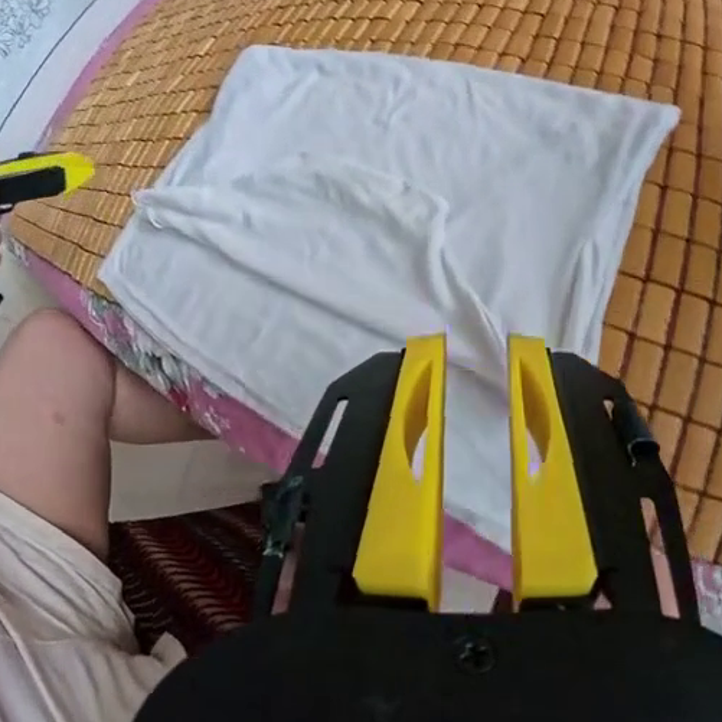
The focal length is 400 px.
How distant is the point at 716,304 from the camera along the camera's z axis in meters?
0.19

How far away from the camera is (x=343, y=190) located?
0.31 m

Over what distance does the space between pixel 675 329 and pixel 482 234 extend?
144 mm

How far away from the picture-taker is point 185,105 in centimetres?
45.1

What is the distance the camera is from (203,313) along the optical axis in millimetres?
348

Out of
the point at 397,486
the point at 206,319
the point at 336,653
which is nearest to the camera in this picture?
the point at 336,653

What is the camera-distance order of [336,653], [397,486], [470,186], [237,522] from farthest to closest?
[237,522], [470,186], [397,486], [336,653]

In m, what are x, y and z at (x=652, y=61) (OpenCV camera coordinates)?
(0.244, -0.276, 0.234)

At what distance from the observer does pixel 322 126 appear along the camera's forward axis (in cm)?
34.1

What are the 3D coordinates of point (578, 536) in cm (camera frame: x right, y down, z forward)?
(3.5, 3.1, 5.8)

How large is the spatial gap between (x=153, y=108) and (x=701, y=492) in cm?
74.1

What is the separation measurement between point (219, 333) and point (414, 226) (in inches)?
7.11

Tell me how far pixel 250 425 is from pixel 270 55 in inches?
16.18

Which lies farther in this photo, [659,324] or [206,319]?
[206,319]

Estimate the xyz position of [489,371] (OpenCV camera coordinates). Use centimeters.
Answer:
(7.8, 0.7, 23.7)

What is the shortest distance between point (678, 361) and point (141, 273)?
0.48 m

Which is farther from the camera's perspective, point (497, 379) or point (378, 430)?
point (497, 379)

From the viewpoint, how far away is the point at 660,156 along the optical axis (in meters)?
0.22

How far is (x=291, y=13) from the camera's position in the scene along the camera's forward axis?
426 millimetres

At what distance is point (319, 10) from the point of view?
40.5 centimetres

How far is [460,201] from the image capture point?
0.884 ft

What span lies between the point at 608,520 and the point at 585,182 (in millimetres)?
255

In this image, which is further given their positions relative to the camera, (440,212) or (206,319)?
(206,319)
